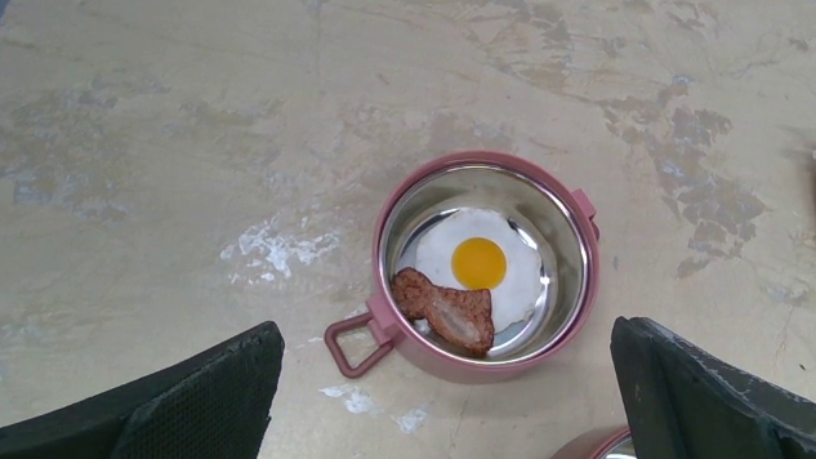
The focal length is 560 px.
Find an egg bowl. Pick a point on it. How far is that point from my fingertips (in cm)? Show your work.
Where the fingertips would meet: at (456, 327), depth ≈ 14.8 cm
Egg bowl: at (472, 179), depth ≈ 38.7 cm
Ahead = object depth - fingertip depth = 38.7 - 14.8 = 23.9 cm
Right of the fingertips ≈ -0.2 cm
Down from the fingertips ≈ -6.3 cm
Straight-line distance = sqrt(ahead^2 + right^2 + down^2) = sqrt(23.9^2 + (-0.2)^2 + (-6.3)^2) = 24.7 cm
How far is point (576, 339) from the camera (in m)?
0.405
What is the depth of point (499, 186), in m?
0.393
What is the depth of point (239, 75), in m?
0.431
